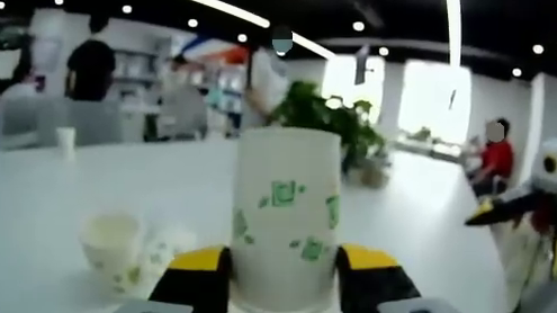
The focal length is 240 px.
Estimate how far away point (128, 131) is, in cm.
225.7
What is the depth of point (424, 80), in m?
4.372
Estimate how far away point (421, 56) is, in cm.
436.1
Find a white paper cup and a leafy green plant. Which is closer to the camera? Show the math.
White paper cup: at (287, 193), depth ≈ 9.5 cm
Leafy green plant: at (304, 108), depth ≈ 68.6 cm
Depths: 9.5 < 68.6
Closer: white paper cup
